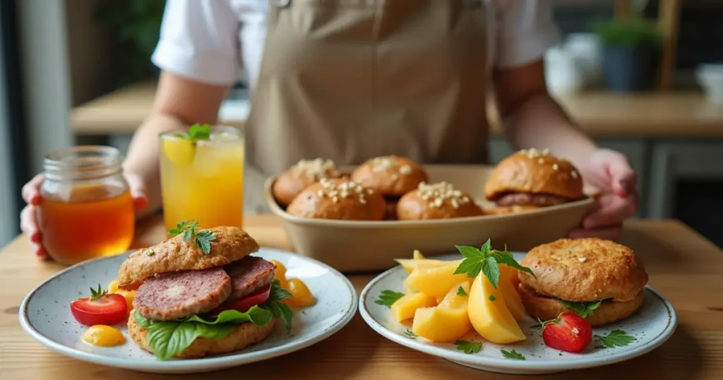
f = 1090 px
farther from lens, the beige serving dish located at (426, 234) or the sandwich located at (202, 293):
The beige serving dish
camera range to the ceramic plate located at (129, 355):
79.0 cm
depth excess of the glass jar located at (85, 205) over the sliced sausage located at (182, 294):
21.3 cm
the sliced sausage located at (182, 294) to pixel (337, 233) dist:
20.9 cm
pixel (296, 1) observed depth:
123.6 cm
